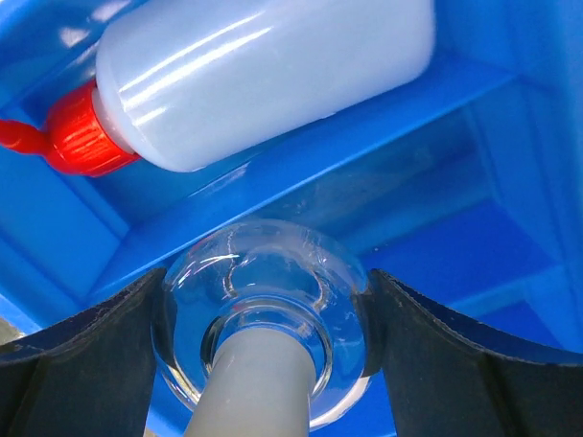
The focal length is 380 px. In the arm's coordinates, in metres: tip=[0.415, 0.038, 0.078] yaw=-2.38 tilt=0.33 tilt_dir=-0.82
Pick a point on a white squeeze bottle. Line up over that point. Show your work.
White squeeze bottle: pixel (202, 79)
Where the gripper would land: (269, 211)
Offset right in the picture ~ -0.019 m
Offset up in the picture ~ 0.075 m
Picture right, in the arm's axes = (cos(yaw), sin(yaw)) = (cos(-2.38), sin(-2.38)) = (-0.724, -0.690)
Picture up, in the arm's axes = (-sin(yaw), cos(yaw)) = (0.690, -0.724)
Move = offset right * picture right + offset up * picture up = -0.019 * (-0.724, -0.690) + 0.075 * (0.690, -0.724) = (0.066, -0.041) m
New position = tip + move = (0.415, 0.038) + (0.066, -0.041) = (0.481, -0.003) m
Distance to move = sqrt(0.066**2 + (-0.041)**2) = 0.078 m
Lined up before moving (within 0.02 m)? 0.078 >= 0.02, so no
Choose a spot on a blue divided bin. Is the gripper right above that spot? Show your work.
Blue divided bin: pixel (447, 179)
Where the gripper would land: (269, 211)
Offset right in the picture ~ 0.090 m
Offset up in the picture ~ 0.019 m
Picture right, in the arm's axes = (cos(yaw), sin(yaw)) = (cos(-2.38), sin(-2.38)) = (-0.724, -0.690)
Picture up, in the arm's axes = (-sin(yaw), cos(yaw)) = (0.690, -0.724)
Move = offset right * picture right + offset up * picture up = 0.090 * (-0.724, -0.690) + 0.019 * (0.690, -0.724) = (-0.052, -0.076) m
New position = tip + move = (0.415, 0.038) + (-0.052, -0.076) = (0.363, -0.038) m
Distance to move = sqrt((-0.052)**2 + (-0.076)**2) = 0.092 m
Lined up (within 0.02 m)? 0.092 >= 0.02, so no
